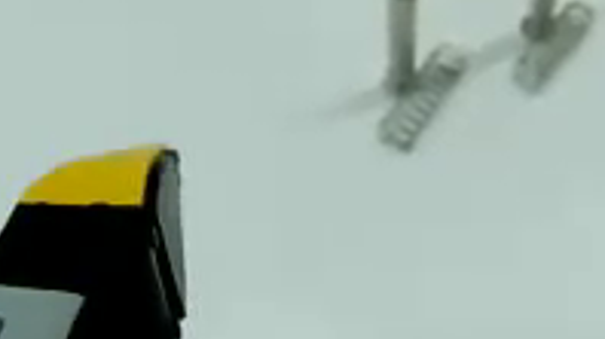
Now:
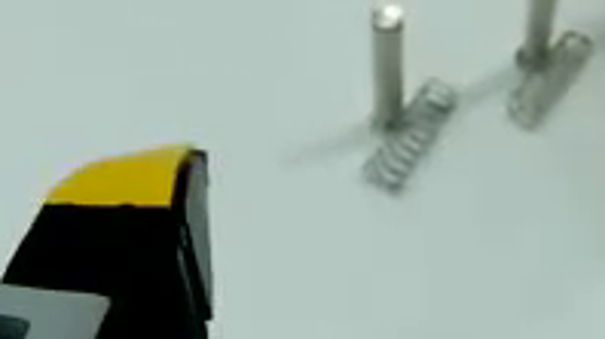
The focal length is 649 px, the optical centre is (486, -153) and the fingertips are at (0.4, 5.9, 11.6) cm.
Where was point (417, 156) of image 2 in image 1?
[427, 117]
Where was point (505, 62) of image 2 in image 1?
[512, 30]
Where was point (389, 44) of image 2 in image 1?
[403, 10]
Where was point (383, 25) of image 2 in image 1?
out of view
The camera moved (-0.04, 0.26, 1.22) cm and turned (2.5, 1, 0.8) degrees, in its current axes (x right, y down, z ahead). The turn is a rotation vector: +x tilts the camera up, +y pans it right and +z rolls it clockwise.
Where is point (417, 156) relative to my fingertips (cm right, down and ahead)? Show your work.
Match in image 1: (427, 117)
Lens distortion: too large to triangulate
Estimated depth ≈ 23.1 cm
Right of the camera ≈ -2.7 cm
Down from the camera ≈ 12.1 cm
From the fingertips = (right, down, depth) - fingertips = (-2.7, 12.1, 23.1) - (0.4, 5.9, 11.6) = (-3.1, 6.2, 11.5) cm
Is that point where the fingertips would close? no
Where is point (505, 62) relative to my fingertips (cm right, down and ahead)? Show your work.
Match in image 1: (512, 30)
Lens distortion: small
Corrected for the turn = (512, 30) rotated by (-2.5, -1, -0.8) degrees = (504, 61)
Shift in x = 504 - 505 = -1 px, too small to triangulate
Estimated depth ≈ 28.5 cm
Right of the camera ≈ 0.9 cm
Down from the camera ≈ 9.9 cm
From the fingertips = (right, down, depth) - fingertips = (0.9, 9.9, 28.5) - (0.4, 5.9, 11.6) = (0.5, 4.0, 16.9) cm
Is that point where the fingertips would close? no
